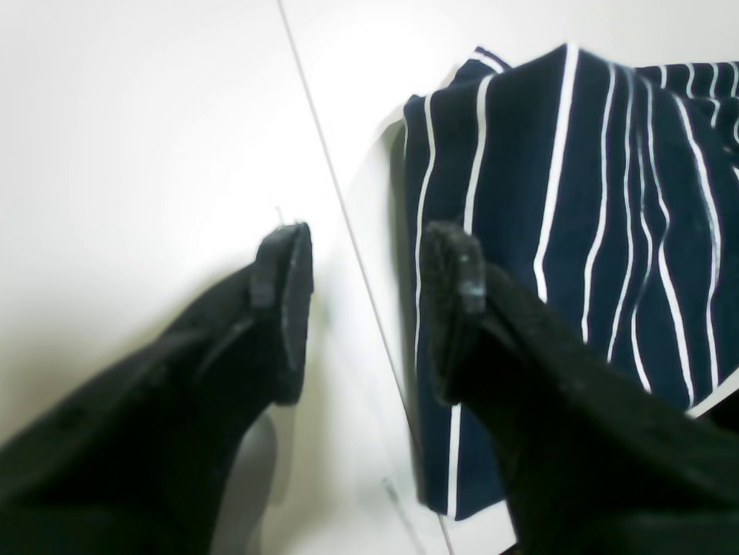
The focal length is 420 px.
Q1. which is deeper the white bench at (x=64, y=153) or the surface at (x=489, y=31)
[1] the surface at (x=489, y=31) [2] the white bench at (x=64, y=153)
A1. 1

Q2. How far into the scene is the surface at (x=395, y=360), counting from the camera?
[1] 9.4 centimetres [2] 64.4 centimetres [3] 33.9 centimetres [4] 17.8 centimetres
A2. 4

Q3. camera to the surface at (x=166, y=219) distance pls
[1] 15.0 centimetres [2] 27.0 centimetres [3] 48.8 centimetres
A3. 1

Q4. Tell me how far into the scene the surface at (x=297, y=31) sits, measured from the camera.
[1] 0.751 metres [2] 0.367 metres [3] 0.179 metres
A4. 3

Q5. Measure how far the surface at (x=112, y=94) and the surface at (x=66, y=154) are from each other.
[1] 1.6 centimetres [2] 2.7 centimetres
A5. 2

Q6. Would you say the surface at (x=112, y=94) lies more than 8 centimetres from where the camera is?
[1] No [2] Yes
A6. 2

